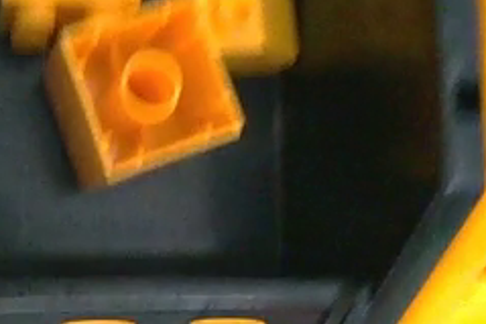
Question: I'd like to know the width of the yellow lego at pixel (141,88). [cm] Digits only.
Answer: 4.1

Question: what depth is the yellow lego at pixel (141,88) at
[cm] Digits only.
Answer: 17.8

